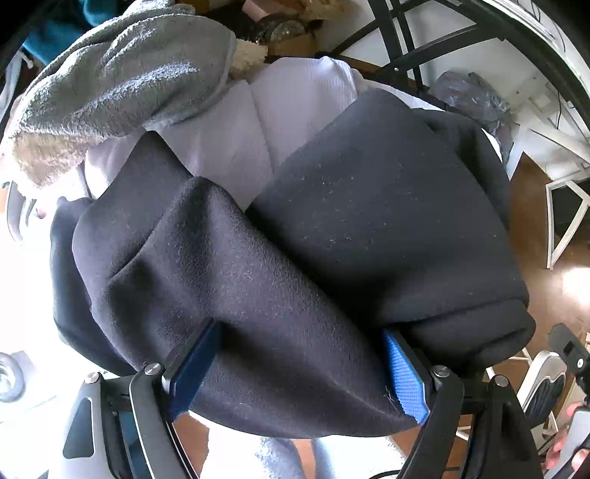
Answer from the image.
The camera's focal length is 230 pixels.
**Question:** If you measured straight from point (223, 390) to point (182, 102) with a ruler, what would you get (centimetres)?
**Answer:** The distance separating point (223, 390) and point (182, 102) is roughly 19.6 cm.

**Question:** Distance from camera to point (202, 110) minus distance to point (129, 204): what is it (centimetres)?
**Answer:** Seen from the camera, point (202, 110) lies further off than point (129, 204) by about 3.4 cm.

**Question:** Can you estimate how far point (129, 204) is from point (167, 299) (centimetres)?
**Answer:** In the real scene, point (167, 299) and point (129, 204) are separated by 7.2 cm, point to point.

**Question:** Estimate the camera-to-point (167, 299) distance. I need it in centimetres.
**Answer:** From the lens, point (167, 299) is about 10.9 cm away.

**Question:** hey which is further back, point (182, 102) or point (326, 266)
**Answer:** Checking point (182, 102) against point (326, 266), the farther from the camera turns out to be point (182, 102).

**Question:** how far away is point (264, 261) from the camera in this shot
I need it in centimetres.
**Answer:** The camera sees point (264, 261) at a depth of 9.8 cm.

